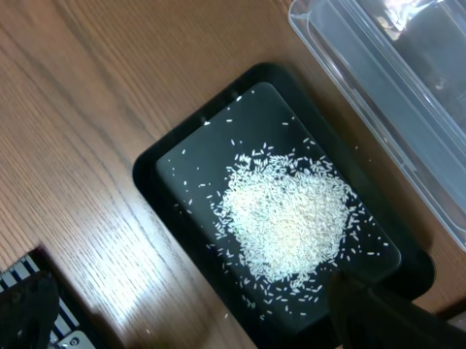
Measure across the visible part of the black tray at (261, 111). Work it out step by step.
Real span: about 20.3 cm
Edge pixels: (207, 278), (357, 165)
Span in pixels = sqrt((357 - 207)^2 + (278 - 165)^2) = 188 px
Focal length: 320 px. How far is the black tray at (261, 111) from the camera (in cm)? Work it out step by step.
Distance = focal length * real span / span in pixels = 320 * 20.3 / 188 = 34.6 cm
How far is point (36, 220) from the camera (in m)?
0.39
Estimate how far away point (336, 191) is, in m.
0.34
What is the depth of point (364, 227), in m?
0.34
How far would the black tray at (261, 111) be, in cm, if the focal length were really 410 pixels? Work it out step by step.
Distance = focal length * real span / span in pixels = 410 * 20.3 / 188 = 44.3 cm
